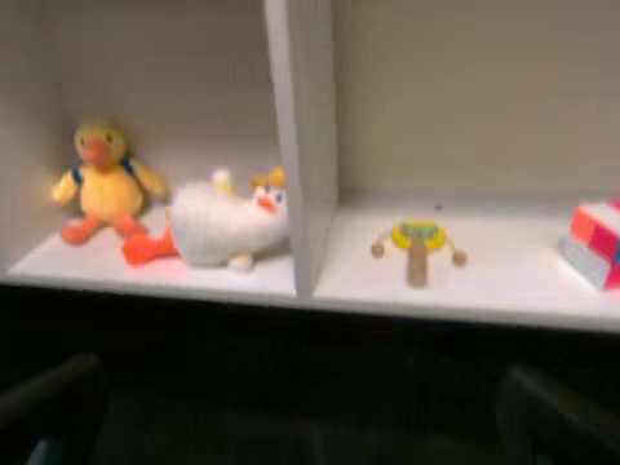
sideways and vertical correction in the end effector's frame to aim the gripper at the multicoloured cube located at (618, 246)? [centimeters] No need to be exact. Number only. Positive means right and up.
22, -8

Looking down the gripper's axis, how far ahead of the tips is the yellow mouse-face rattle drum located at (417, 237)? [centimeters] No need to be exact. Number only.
28

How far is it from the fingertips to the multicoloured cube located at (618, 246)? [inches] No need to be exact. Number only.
12

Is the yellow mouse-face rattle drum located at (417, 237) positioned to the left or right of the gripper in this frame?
right

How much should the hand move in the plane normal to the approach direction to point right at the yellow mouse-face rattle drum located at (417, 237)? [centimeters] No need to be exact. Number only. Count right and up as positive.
10, -12

